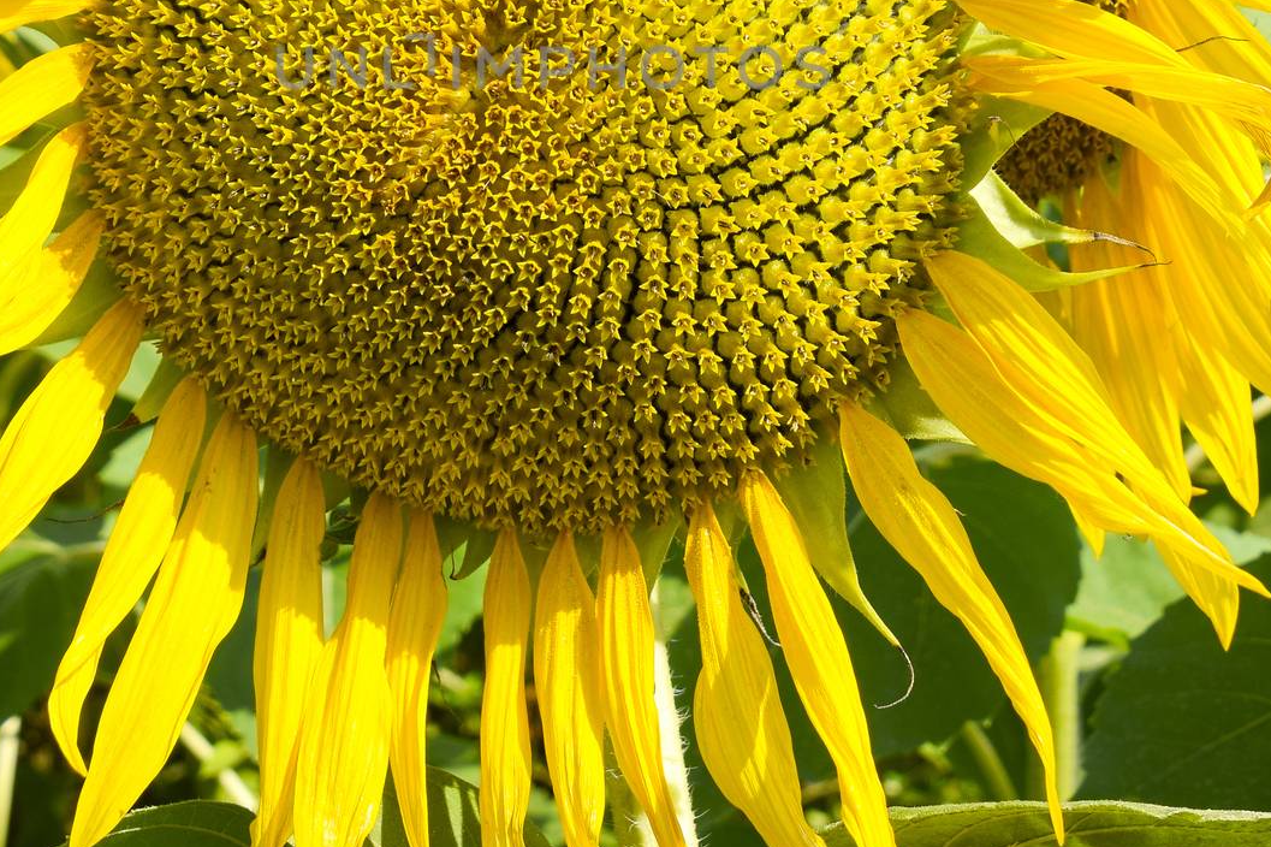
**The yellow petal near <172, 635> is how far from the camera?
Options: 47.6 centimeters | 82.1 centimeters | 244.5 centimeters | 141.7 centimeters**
47.6 centimeters

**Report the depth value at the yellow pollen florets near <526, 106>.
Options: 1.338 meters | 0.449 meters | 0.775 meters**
0.449 meters

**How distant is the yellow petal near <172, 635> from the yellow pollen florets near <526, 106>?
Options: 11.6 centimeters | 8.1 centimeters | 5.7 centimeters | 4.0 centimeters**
11.6 centimeters

